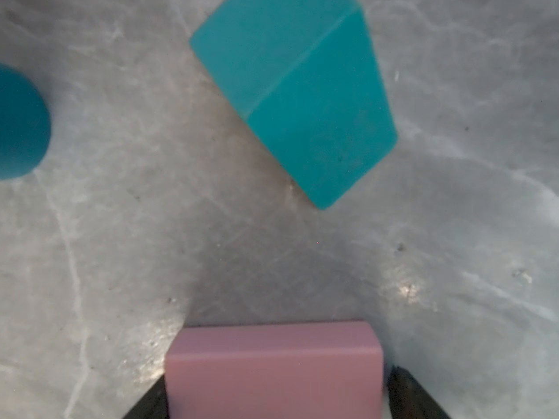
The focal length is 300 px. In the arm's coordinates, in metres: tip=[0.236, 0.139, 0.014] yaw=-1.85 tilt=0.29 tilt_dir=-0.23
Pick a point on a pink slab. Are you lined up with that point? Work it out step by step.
Pink slab: at (272, 399)
Where the gripper would land: (282, 385)
Gap right in the picture ≈ -0.003 m
Gap up in the picture ≈ 0.005 m (as if seen from straight overhead; perspective puts the point's pixel below the landing spot)
Picture right, in the arm's axes = (cos(yaw), sin(yaw)) = (cos(-1.85), sin(-1.85)) = (-0.276, -0.961)
Picture up, in the arm's axes = (-sin(yaw), cos(yaw)) = (0.961, -0.276)
Move = gap right * picture right + gap up * picture up = -0.003 * (-0.276, -0.961) + 0.005 * (0.961, -0.276) = (0.006, 0.002) m
Goal = tip + move = (0.236, 0.139) + (0.006, 0.002) = (0.242, 0.141) m
Distance to move = sqrt(0.006^2 + 0.002^2) = 0.006 m
Lined up (within 0.02 m)? 0.006 < 0.02, so yes
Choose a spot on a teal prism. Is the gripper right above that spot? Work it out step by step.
Teal prism: at (298, 82)
Where the gripper would land: (282, 385)
Gap right in the picture ≈ 0.004 m
Gap up in the picture ≈ 0.080 m
Picture right, in the arm's axes = (cos(yaw), sin(yaw)) = (cos(-1.85), sin(-1.85)) = (-0.276, -0.961)
Picture up, in the arm's axes = (-sin(yaw), cos(yaw)) = (0.961, -0.276)
Move = gap right * picture right + gap up * picture up = 0.004 * (-0.276, -0.961) + 0.080 * (0.961, -0.276) = (0.076, -0.026) m
Goal = tip + move = (0.236, 0.139) + (0.076, -0.026) = (0.312, 0.113) m
Distance to move = sqrt(0.076^2 + (-0.026)^2) = 0.080 m
Lined up (within 0.02 m)? 0.080 >= 0.02, so no
